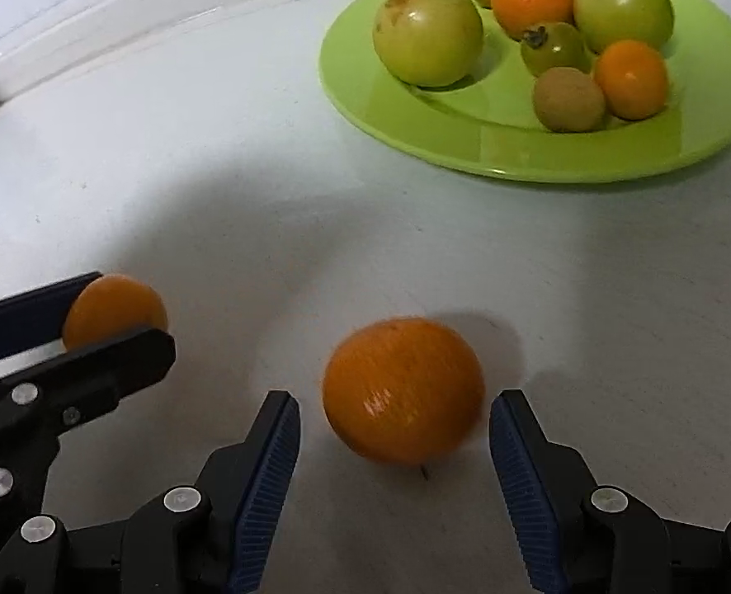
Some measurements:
Relative to the surface at (11, 463), how far back does the surface at (714, 374) sit (cm)?
Answer:
4
Relative to the surface at (423, 87), how far back does the surface at (286, 44) sit (cm)?
Answer:
7
Relative to the surface at (346, 426), how far back does the surface at (573, 43) sit (cm)?
Answer:
6
What distance is the surface at (523, 60) from the camera at (cm)?
Answer:
20
